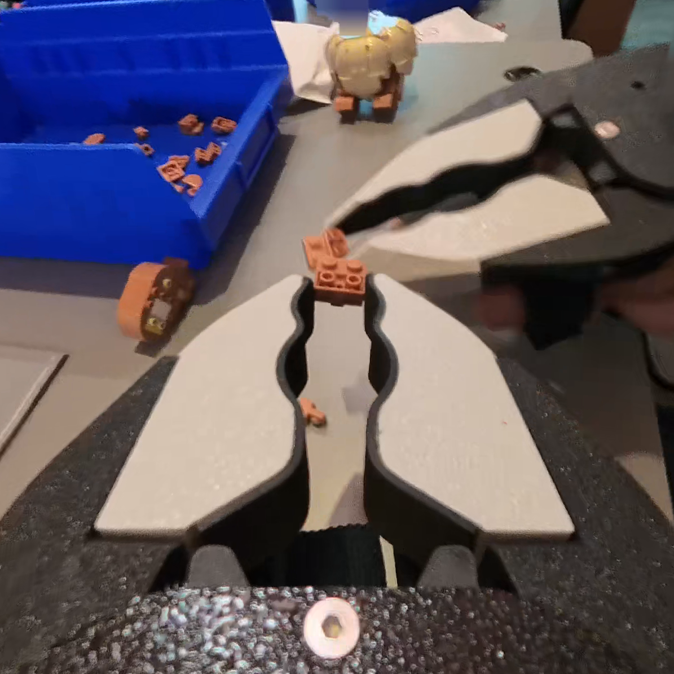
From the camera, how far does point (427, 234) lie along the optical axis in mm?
156

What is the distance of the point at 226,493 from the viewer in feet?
0.223

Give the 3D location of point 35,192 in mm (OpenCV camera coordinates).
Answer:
(-178, -86, 266)

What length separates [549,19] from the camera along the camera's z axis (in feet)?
2.143

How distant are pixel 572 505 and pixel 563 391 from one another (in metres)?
0.181

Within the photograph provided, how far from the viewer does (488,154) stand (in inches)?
6.48

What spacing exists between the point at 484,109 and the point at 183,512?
0.586ft

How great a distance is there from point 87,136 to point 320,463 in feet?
1.354

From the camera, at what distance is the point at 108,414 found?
0.081 meters

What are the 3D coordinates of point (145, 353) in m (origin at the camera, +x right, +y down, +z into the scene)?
(-0.116, 0.009, 0.275)

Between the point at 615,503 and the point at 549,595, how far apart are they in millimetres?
19

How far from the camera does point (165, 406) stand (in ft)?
0.270

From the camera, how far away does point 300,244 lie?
1.039 ft

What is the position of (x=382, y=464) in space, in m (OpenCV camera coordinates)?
(0.007, 0.020, 0.072)

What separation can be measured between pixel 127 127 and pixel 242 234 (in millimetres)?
219

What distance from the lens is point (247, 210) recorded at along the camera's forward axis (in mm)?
347

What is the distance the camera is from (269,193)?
1.165 ft
